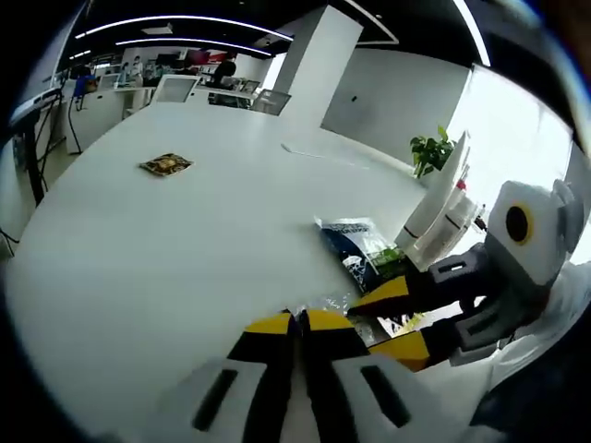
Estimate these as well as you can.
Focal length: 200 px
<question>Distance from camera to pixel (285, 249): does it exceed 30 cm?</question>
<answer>Nope.</answer>
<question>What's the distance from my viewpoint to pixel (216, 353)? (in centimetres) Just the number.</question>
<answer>8.5</answer>
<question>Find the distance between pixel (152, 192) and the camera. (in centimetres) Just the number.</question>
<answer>16.6</answer>
